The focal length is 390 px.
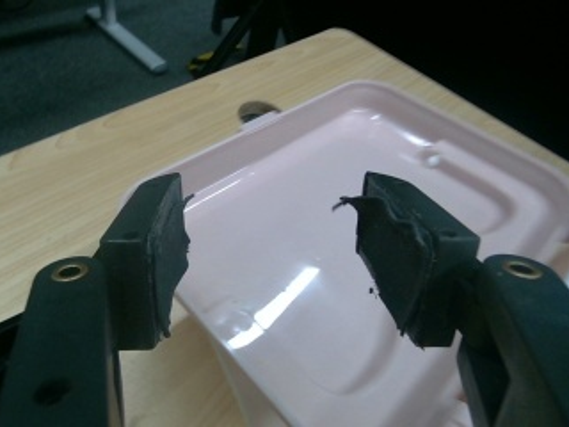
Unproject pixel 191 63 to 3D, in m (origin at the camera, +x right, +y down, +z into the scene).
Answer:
(-0.384, -0.617, 1.545)

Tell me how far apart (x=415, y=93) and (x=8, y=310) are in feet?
1.591

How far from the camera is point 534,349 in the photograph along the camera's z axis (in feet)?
0.176

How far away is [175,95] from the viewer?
399 mm

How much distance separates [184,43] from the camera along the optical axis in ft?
5.370

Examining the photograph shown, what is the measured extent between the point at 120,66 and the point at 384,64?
1260mm

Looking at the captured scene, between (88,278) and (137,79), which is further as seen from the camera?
(137,79)

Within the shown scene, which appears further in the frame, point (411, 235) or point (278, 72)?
point (278, 72)

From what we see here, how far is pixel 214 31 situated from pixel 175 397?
1.619m

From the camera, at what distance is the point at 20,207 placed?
27.5 centimetres

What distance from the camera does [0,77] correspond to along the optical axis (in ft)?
4.160

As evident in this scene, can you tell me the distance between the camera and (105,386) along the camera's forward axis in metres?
0.049

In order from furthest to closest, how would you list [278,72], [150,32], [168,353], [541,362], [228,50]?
[150,32]
[228,50]
[278,72]
[168,353]
[541,362]

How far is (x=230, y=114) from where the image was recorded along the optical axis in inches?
15.70

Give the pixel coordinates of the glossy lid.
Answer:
(297, 294)

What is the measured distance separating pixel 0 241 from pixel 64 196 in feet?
0.183

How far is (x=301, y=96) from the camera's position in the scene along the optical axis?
44.6cm

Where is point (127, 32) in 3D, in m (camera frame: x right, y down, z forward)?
(-0.655, -0.753, 1.537)
